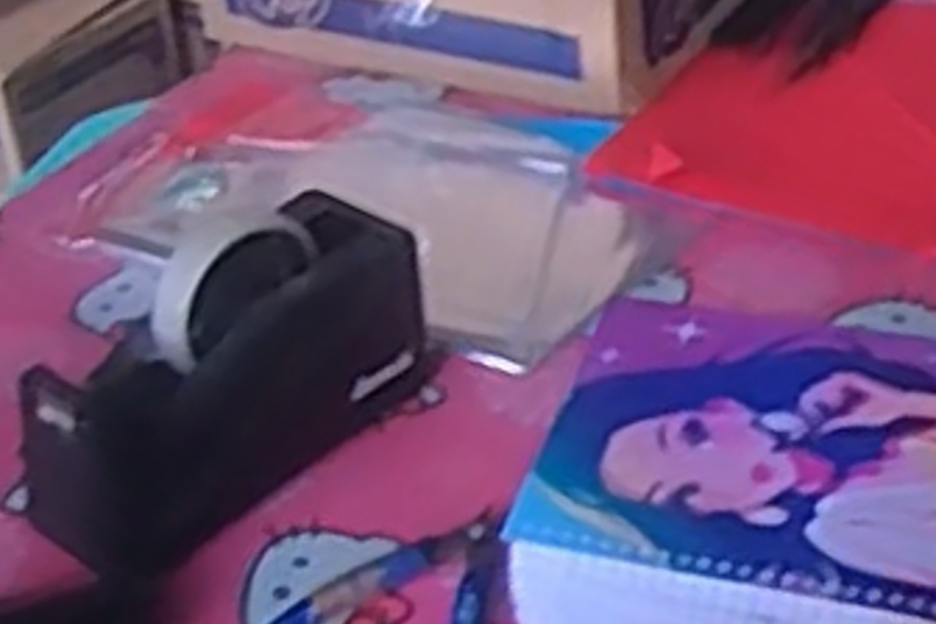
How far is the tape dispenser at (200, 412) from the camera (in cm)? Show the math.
Opposite edges: (27, 516), (418, 258)
Physical size ≈ 21.5 cm
Apparent size = √((418 - 27)² + (516 - 258)²) = 468 px
Focal length ≈ 1680 px
Distance from the camera = focal length × physical size / apparent size = 1680 × 21.5 / 468 = 77.2 cm
